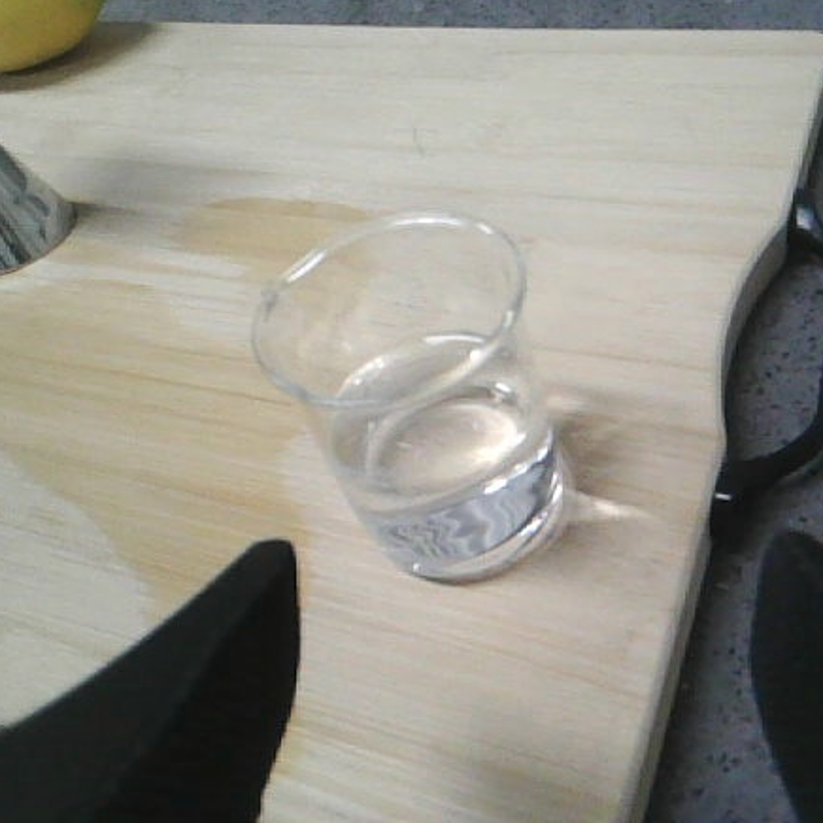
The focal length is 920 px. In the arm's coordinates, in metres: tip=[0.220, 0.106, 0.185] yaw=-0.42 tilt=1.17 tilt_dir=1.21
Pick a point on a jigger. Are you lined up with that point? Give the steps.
Jigger: at (0, 218)
Where the gripper would land, going straight down: (595, 776)
Gap right in the picture ≈ -0.170 m
Gap up in the picture ≈ 0.178 m
Picture right, in the arm's axes = (cos(yaw), sin(yaw)) = (cos(-0.42), sin(-0.42)) = (0.913, -0.408)
Picture up, in the arm's axes = (-sin(yaw), cos(yaw)) = (0.408, 0.913)
Move = gap right × picture right + gap up × picture up = -0.170 × (0.913, -0.408) + 0.178 × (0.408, 0.913) = (-0.083, 0.232) m
New position = tip + move = (0.220, 0.106) + (-0.083, 0.232) = (0.137, 0.338) m
Distance to move = √((-0.083)² + 0.232²) = 0.246 m
Lined up (within 0.02 m)? 0.246 ≥ 0.02, so no
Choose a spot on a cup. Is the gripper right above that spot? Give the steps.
Cup: at (480, 459)
Where the gripper would land, going straight down: (595, 776)
Gap right in the picture ≈ -0.016 m
Gap up in the picture ≈ 0.053 m
Picture right, in the arm's axes = (cos(yaw), sin(yaw)) = (cos(-0.42), sin(-0.42)) = (0.913, -0.408)
Picture up, in the arm's axes = (-sin(yaw), cos(yaw)) = (0.408, 0.913)
Move = gap right × picture right + gap up × picture up = -0.016 × (0.913, -0.408) + 0.053 × (0.408, 0.913) = (0.007, 0.055) m
New position = tip + move = (0.220, 0.106) + (0.007, 0.055) = (0.227, 0.161) m
Distance to move = √(0.007² + 0.055²) = 0.055 m
Lined up (within 0.02 m)? 0.055 ≥ 0.02, so no
